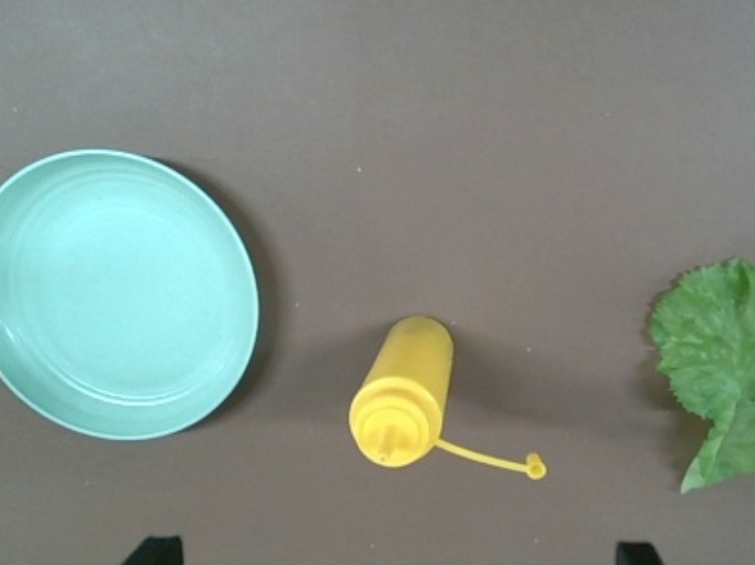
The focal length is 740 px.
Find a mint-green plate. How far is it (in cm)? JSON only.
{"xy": [110, 279], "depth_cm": 50.2}
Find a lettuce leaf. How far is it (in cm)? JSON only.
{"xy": [746, 346], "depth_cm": 48.9}
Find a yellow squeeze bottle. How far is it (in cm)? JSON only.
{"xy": [397, 416], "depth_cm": 36.1}
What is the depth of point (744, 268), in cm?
48.3
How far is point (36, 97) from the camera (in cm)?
48.2
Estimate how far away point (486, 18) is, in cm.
46.0
